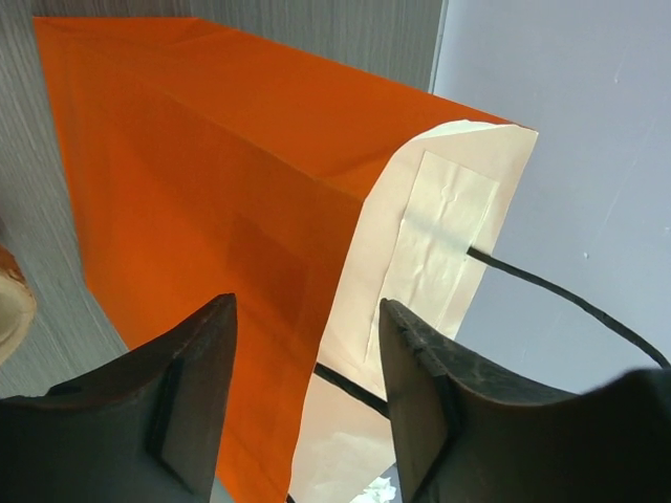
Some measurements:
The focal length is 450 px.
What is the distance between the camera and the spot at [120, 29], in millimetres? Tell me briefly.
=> The distance from the camera to the spot at [120, 29] is 262mm.
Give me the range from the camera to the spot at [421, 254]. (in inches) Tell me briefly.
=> The distance from the camera to the spot at [421, 254] is 10in.
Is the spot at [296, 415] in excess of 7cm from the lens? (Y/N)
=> Y
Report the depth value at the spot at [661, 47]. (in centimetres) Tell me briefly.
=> From the viewpoint of this photo, the spot at [661, 47] is 41cm away.
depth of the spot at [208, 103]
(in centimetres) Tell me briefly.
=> From the lens, the spot at [208, 103] is about 17cm away.
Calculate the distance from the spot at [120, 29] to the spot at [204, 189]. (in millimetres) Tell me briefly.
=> The distance of the spot at [120, 29] from the spot at [204, 189] is about 161mm.
